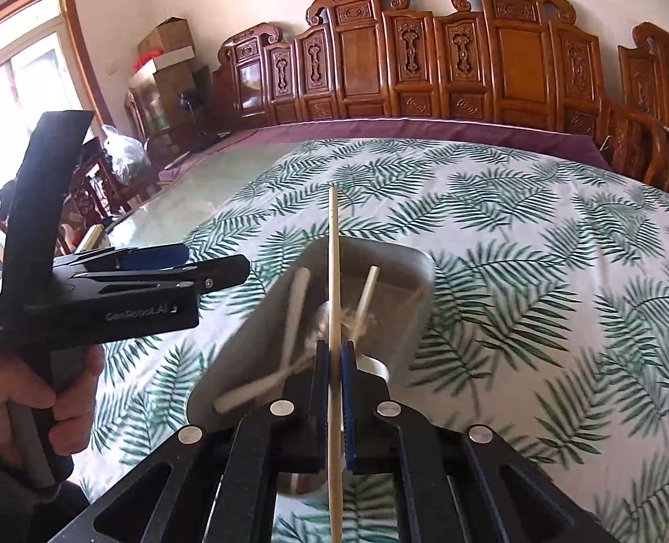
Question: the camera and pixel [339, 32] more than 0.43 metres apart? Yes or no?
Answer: Yes

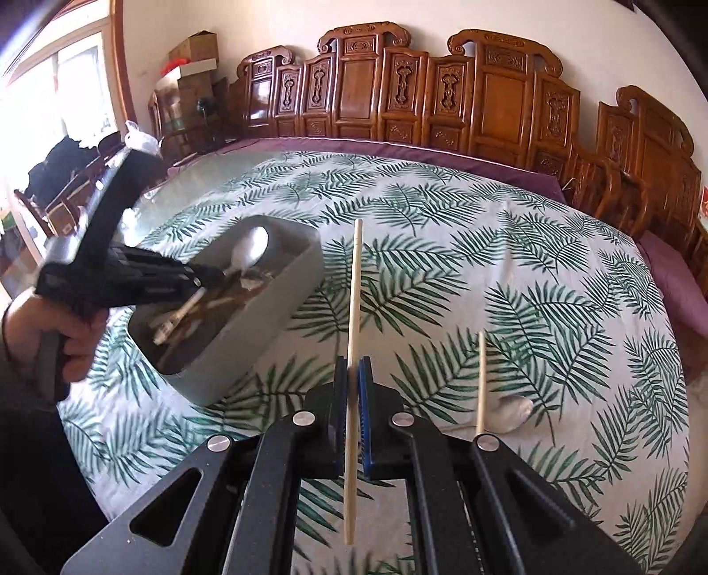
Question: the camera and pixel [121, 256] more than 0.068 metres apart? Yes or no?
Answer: Yes

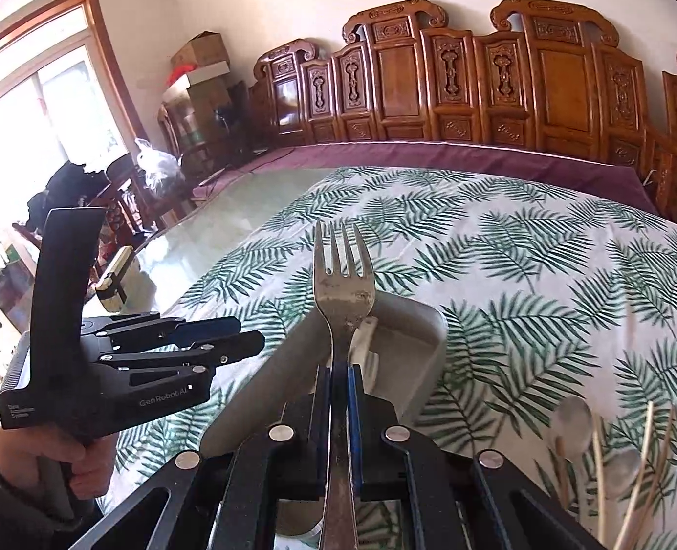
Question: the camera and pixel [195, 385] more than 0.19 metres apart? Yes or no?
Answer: No

